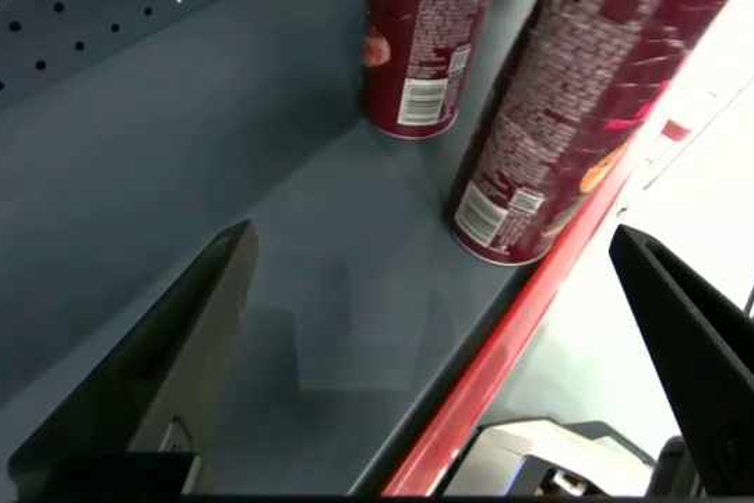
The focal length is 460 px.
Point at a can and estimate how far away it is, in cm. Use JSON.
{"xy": [420, 30], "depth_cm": 22.9}
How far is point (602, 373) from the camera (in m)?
1.205
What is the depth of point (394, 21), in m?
0.230
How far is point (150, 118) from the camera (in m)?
0.271
